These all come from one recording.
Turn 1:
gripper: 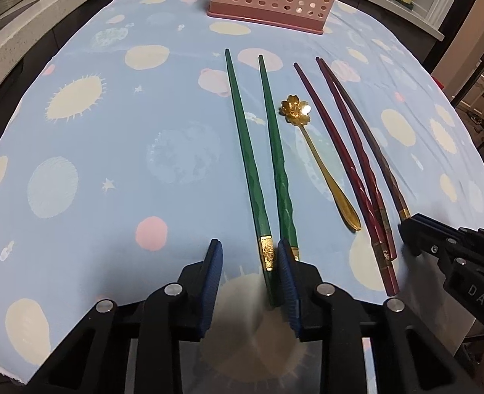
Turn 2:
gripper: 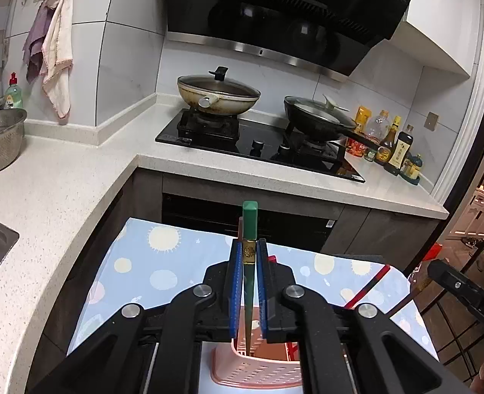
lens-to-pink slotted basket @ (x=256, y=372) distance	20.3 cm
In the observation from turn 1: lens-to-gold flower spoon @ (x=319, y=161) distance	16.6 cm
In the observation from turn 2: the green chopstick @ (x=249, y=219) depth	11.1 cm
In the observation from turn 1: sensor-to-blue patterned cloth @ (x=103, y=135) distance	14.9 cm
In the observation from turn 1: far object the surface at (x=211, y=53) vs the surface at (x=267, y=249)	The surface at (x=211, y=53)
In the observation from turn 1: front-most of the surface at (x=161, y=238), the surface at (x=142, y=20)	The surface at (x=161, y=238)
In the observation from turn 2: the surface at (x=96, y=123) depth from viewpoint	55.1 cm
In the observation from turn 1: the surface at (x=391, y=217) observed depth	15.3 cm
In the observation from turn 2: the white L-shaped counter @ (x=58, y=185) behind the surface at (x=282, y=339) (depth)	33.2 cm
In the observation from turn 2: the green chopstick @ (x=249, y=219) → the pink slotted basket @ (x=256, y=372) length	20.3 cm
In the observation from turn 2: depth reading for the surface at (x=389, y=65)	96.3 cm
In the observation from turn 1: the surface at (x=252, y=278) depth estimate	12.2 cm
